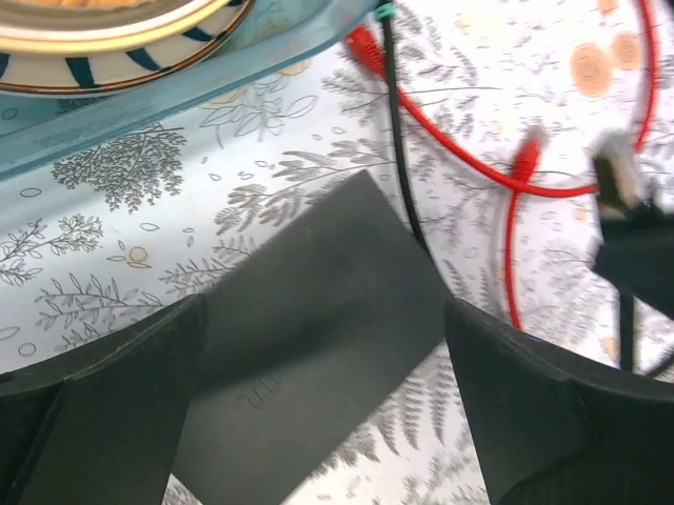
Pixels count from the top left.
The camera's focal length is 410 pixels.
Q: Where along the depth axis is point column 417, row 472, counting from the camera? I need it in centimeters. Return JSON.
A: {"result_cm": 24.5}
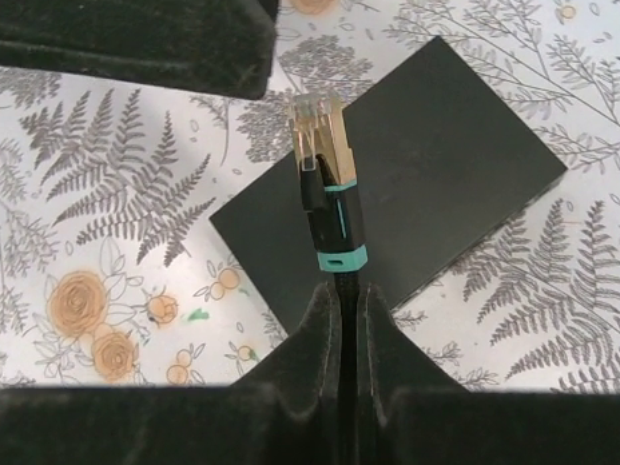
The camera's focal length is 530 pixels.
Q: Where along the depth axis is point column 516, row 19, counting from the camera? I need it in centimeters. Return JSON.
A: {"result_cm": 28.9}
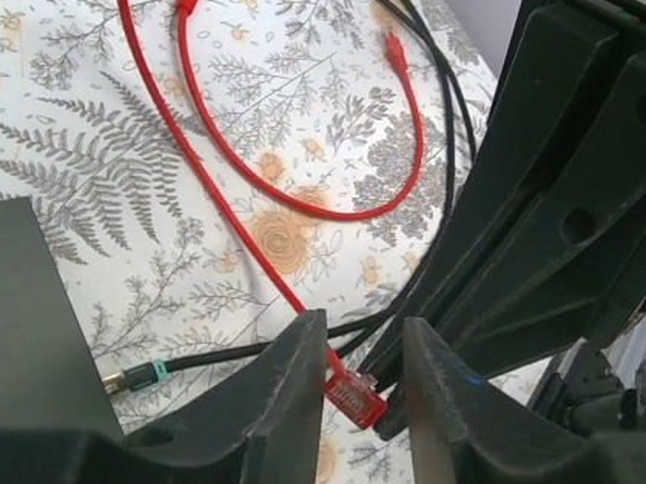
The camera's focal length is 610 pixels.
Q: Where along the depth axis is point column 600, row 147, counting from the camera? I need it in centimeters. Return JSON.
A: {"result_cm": 14.5}
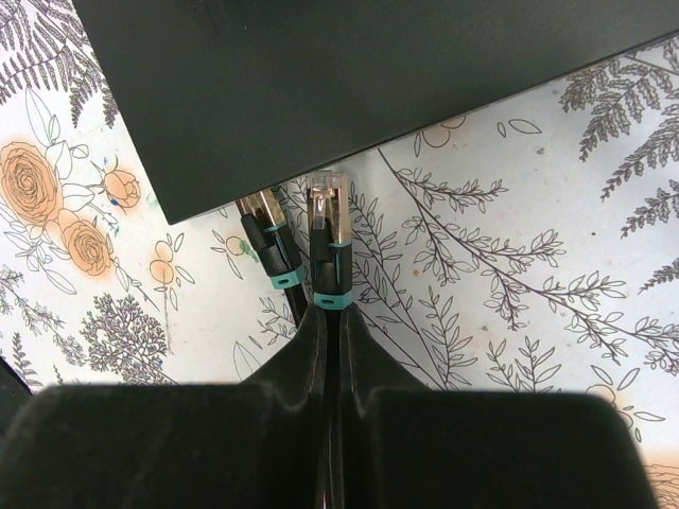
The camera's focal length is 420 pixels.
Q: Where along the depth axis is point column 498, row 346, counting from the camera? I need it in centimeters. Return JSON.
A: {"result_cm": 14.3}
